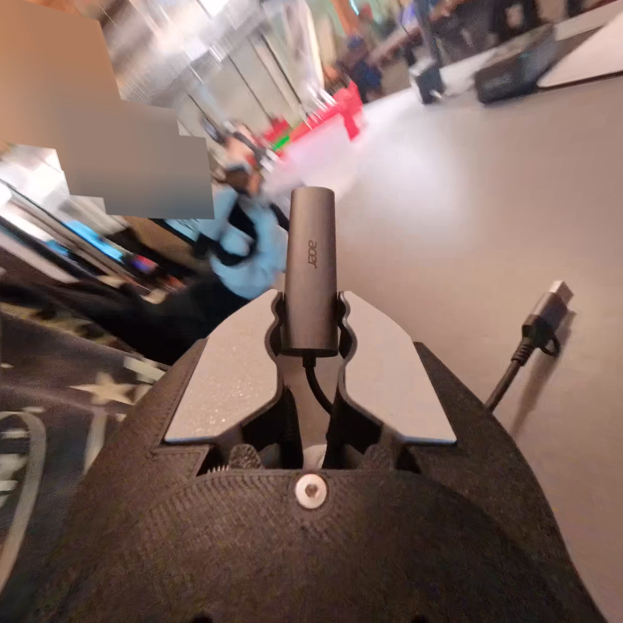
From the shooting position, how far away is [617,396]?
121 mm

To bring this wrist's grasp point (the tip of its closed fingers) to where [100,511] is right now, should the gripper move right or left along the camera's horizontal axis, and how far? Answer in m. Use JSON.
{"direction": "left", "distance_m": 0.040}

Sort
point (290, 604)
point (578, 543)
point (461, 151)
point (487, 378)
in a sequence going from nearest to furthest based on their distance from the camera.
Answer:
point (290, 604) → point (578, 543) → point (487, 378) → point (461, 151)

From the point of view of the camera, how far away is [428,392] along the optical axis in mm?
75

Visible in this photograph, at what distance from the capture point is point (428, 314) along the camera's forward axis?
21.5 centimetres

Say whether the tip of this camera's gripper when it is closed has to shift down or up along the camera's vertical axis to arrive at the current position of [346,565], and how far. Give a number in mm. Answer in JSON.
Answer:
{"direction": "down", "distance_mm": 48}

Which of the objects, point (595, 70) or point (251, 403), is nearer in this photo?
point (251, 403)

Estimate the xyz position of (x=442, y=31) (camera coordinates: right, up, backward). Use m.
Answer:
(0.922, 1.977, -1.844)

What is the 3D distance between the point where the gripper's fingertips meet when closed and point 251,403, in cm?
8.2

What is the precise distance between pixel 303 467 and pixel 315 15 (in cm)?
666.1

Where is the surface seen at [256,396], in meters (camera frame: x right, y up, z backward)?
(-0.015, -0.024, -0.073)

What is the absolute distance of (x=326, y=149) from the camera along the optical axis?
18.36 inches

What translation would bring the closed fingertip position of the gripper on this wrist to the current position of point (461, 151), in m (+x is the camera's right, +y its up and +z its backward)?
(0.201, 0.206, -0.205)

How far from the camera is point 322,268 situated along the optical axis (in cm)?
13.7

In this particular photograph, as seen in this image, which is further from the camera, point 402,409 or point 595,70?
point 595,70

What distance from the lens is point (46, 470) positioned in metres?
0.217

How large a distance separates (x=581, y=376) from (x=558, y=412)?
2.3cm

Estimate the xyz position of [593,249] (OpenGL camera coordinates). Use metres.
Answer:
(0.183, 0.041, -0.170)

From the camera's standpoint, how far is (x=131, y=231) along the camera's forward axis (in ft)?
3.251

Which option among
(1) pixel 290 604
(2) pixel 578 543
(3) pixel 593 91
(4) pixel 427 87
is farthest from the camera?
(4) pixel 427 87

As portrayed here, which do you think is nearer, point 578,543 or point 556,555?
point 556,555

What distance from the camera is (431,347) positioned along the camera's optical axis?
194 millimetres

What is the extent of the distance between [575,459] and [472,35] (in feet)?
9.652

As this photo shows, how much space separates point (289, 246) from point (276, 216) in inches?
5.36

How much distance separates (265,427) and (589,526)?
0.137 meters

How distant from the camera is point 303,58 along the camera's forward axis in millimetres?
1008

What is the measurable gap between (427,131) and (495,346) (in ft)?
1.502
